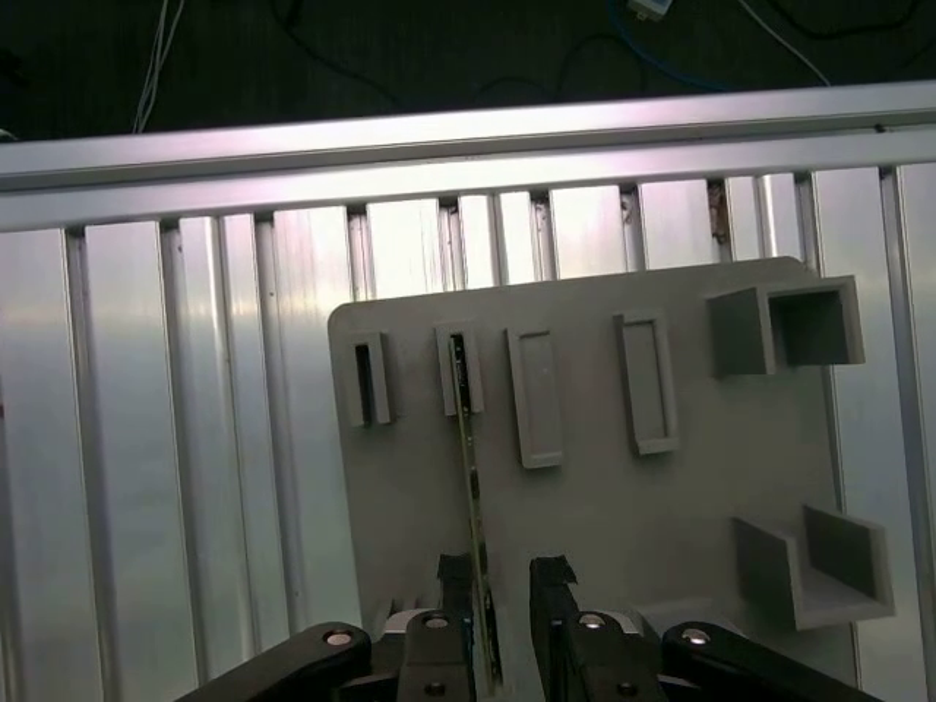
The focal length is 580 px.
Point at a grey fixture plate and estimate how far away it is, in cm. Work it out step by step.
Location: (638, 519)
Edge pixels: (350, 514), (832, 468)
Size in pixels = √((832 - 350)² + (514 - 468)²) = 484 px
Physical size ≈ 20.7 cm
Distance from the camera = focal length · physical size / size in pixels = 580 · 20.7 / 484 = 24.8 cm
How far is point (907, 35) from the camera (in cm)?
112.6
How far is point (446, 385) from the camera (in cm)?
22.9
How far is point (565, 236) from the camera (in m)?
0.252
